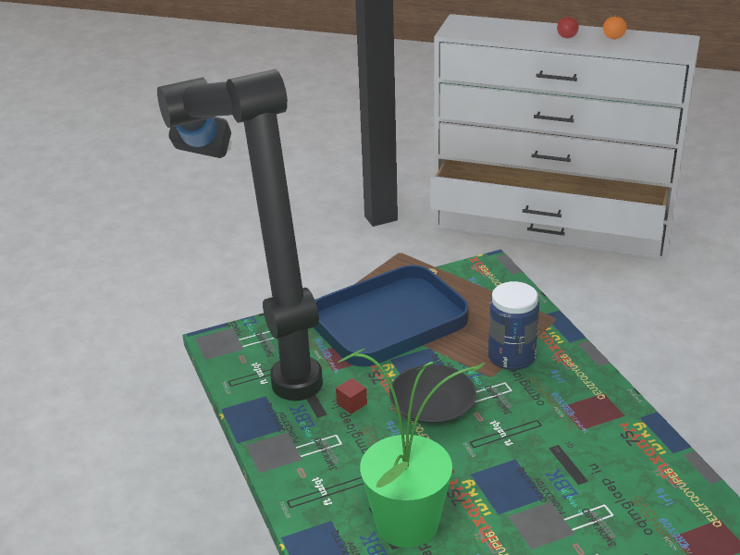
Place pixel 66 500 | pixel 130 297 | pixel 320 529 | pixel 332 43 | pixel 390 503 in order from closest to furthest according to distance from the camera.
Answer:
pixel 390 503 < pixel 320 529 < pixel 66 500 < pixel 130 297 < pixel 332 43

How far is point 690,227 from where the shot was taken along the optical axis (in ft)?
12.100

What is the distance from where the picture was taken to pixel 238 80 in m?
1.603

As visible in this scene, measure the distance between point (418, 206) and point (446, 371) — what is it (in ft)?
6.676

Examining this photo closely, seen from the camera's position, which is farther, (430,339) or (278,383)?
(430,339)

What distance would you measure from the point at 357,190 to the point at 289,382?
2.188 metres

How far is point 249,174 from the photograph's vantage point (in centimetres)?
408.4

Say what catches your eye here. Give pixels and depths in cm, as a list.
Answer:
- bowl [441, 401]: 182.6 cm
- tray [390, 314]: 203.0 cm

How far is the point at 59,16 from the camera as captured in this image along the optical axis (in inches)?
215.20

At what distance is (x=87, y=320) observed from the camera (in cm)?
336.7

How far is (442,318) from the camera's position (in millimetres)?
2016

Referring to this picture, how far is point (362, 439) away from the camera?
5.787 feet

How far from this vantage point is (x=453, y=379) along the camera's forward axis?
6.077 feet

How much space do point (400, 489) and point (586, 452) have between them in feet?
1.204

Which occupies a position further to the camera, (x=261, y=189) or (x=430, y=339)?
(x=430, y=339)

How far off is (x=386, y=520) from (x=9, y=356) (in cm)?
200.9

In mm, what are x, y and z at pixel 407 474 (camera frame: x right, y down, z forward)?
(52, 276, 1533)

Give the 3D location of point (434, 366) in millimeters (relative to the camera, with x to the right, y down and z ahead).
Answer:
(109, 151, 1865)
